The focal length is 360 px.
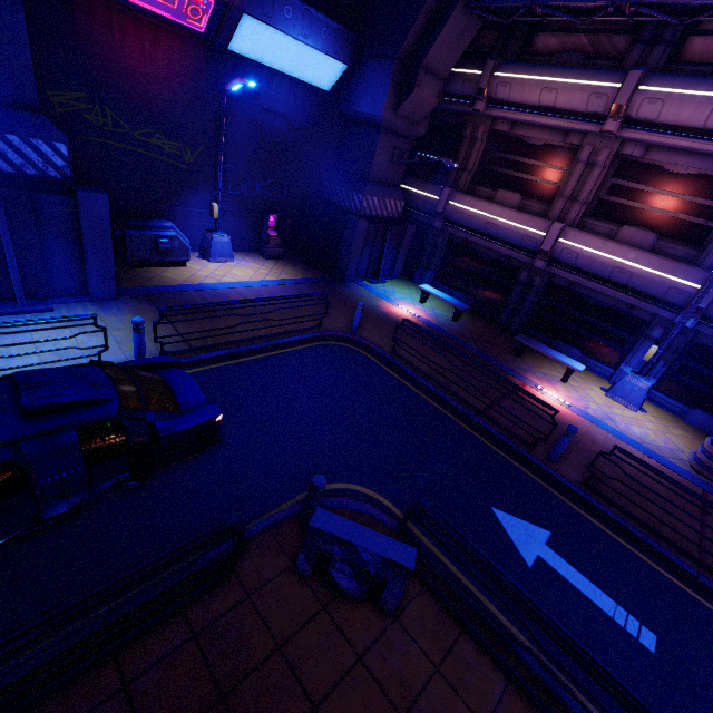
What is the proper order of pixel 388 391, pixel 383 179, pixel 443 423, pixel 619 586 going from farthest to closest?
pixel 383 179 > pixel 388 391 > pixel 443 423 > pixel 619 586

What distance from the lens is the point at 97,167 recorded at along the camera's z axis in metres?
11.2

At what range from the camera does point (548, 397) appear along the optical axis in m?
11.5

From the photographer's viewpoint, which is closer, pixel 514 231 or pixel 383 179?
pixel 514 231

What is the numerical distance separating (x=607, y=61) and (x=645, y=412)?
12.1 metres

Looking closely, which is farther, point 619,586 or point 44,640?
point 619,586

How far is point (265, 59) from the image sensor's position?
12695mm

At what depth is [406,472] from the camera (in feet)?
24.3

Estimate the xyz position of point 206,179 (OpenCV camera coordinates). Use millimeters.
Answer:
(-5714, -6733, 13594)

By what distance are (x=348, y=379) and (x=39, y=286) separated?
7959 mm

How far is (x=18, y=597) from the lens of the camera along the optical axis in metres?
4.18

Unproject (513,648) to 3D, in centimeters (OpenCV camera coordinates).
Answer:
(213, 399, 486)

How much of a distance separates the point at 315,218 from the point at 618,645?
16785 millimetres

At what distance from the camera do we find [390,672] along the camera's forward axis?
430cm

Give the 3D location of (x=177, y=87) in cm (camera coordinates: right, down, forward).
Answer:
(-581, -874, 1158)

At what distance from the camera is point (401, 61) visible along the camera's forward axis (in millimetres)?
13023

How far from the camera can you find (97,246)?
905 cm

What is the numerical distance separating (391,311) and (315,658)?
38.7ft

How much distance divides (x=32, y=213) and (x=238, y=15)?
860 centimetres

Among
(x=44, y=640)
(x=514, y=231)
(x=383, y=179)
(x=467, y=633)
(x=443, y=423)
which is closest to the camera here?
(x=44, y=640)

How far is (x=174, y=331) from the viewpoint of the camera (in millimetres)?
9359

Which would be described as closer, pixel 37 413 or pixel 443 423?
pixel 37 413

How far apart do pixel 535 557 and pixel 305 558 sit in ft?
14.2
